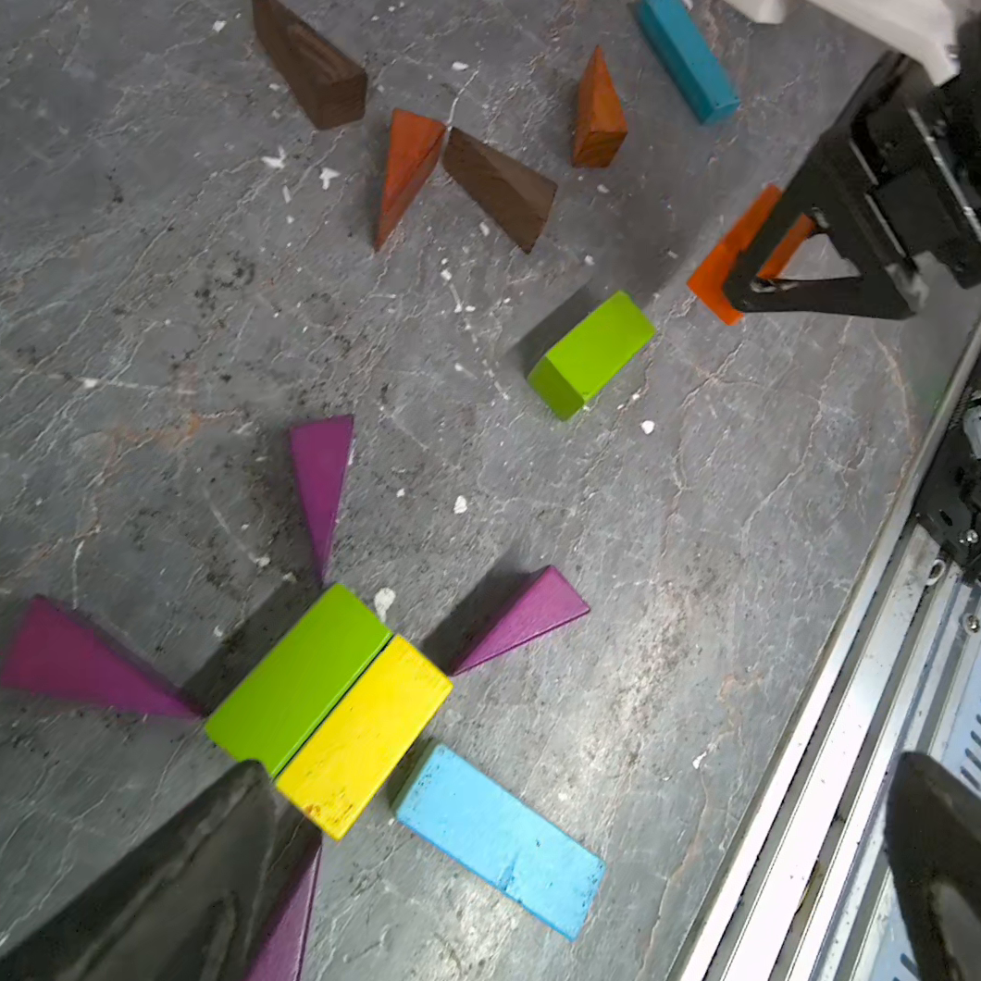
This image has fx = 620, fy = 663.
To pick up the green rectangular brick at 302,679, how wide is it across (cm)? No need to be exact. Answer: 3 cm
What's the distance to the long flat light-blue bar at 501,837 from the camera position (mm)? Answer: 241 mm
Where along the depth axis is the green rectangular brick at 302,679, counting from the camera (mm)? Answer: 217 mm
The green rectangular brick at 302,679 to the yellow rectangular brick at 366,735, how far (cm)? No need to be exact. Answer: 3 cm
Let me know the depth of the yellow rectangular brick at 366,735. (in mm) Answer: 221 mm
